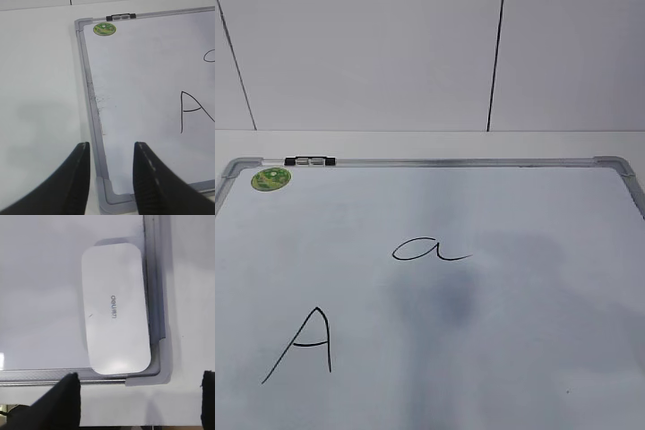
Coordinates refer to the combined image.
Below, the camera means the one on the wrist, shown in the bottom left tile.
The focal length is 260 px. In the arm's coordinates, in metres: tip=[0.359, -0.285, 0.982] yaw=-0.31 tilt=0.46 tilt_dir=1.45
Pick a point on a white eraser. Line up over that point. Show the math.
White eraser: at (115, 309)
Going straight down, the gripper lands at: (150, 363)
Error right in the picture ~ -0.034 m
Error up in the picture ~ 0.053 m
Picture right, in the arm's axes = (cos(yaw), sin(yaw)) = (cos(-0.31), sin(-0.31)) = (0.952, -0.305)
Picture up, in the arm's axes = (-sin(yaw), cos(yaw)) = (0.305, 0.952)
Move = error right * picture right + error up * picture up = -0.034 * (0.952, -0.305) + 0.053 * (0.305, 0.952) = (-0.016, 0.061) m
Target = tip + move = (0.359, -0.285) + (-0.016, 0.061) = (0.343, -0.224) m
Length of the move = sqrt((-0.016)**2 + 0.061**2) = 0.063 m
Lined up already (within 0.02 m)? 0.063 >= 0.02, so no
